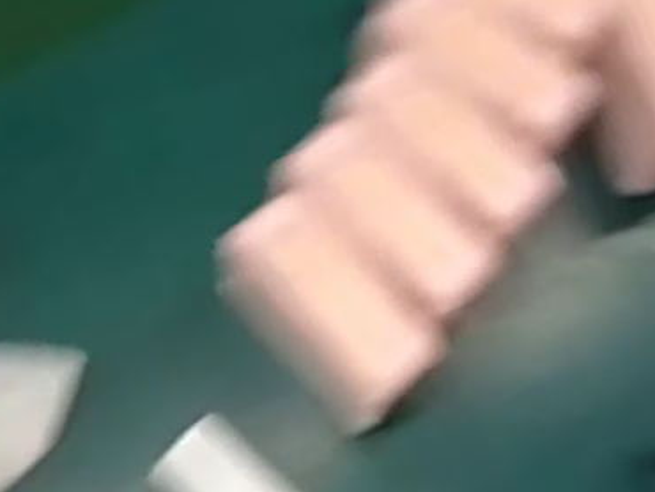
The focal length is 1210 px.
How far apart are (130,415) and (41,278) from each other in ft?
0.32

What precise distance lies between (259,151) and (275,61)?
0.06 m

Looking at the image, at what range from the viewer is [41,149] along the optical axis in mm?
731

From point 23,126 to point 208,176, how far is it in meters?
0.12

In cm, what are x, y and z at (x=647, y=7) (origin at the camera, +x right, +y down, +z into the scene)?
(18.1, -13.5, 69.6)

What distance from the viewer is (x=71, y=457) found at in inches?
28.21

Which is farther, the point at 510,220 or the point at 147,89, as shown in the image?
the point at 147,89

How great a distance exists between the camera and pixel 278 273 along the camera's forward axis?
64.7 centimetres

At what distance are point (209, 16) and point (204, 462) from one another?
0.27 metres

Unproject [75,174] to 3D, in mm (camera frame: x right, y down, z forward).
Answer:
(-155, -44, 735)

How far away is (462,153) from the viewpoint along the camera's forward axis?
675 mm

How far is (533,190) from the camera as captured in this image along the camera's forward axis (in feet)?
2.20

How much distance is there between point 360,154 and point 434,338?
10.9cm

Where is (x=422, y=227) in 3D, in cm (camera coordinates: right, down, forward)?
(5.1, -1.0, 65.6)

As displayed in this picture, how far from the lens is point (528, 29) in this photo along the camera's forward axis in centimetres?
69.3

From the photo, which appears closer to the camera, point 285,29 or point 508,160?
point 508,160

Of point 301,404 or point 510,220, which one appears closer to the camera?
point 510,220

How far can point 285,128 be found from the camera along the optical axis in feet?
2.48

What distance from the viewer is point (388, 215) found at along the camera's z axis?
2.150ft

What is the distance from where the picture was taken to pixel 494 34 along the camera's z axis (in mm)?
695

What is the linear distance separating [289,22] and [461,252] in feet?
0.63
